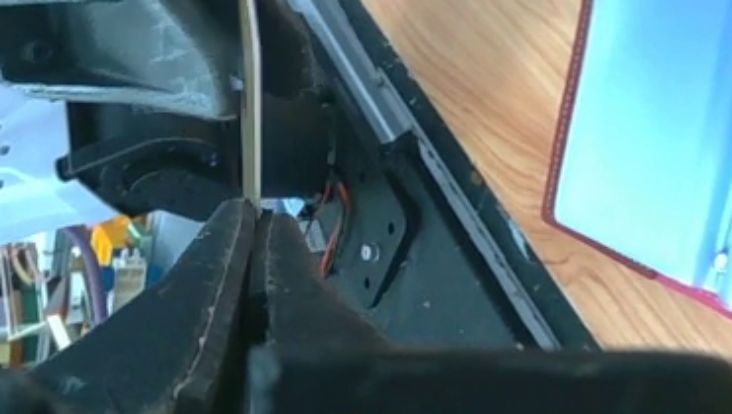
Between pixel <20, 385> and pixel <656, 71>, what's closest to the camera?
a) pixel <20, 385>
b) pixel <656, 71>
a
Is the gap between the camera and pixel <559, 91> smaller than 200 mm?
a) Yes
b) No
b
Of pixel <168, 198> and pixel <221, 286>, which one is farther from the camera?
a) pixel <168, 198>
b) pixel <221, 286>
a
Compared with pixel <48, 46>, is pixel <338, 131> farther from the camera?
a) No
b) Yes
b
